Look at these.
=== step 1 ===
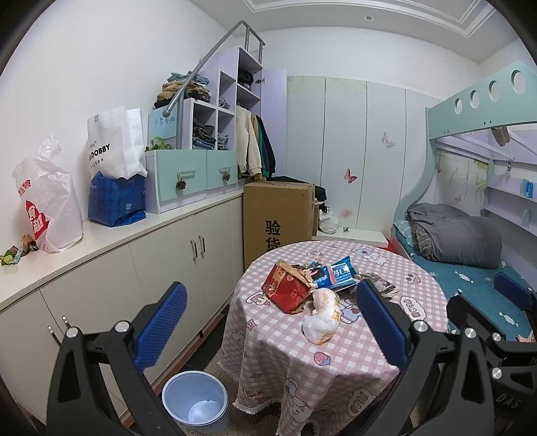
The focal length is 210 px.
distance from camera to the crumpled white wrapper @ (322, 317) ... 13 inches.
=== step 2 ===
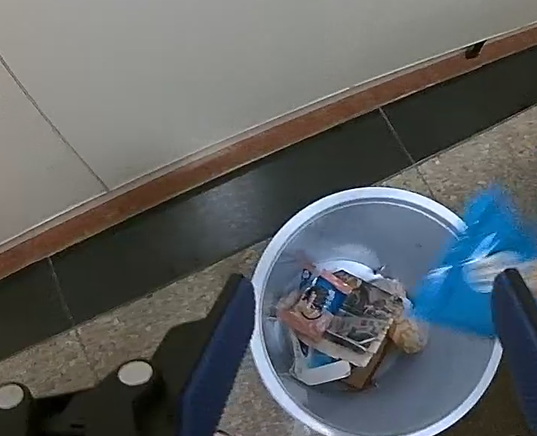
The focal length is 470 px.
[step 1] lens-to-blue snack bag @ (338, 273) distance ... 19 inches.
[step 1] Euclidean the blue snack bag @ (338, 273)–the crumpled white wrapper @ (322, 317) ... 6 inches.
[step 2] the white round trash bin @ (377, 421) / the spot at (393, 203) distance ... 9 inches.
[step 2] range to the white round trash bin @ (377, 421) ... 17 inches.
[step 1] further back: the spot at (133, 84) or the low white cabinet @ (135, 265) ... The spot at (133, 84).
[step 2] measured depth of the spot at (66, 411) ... 3 inches.
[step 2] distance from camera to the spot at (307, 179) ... 28 inches.
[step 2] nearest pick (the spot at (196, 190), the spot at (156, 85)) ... The spot at (156, 85).
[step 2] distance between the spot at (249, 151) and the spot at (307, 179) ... 4 inches.
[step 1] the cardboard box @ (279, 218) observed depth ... 53 inches.
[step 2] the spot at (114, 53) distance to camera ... 15 inches.
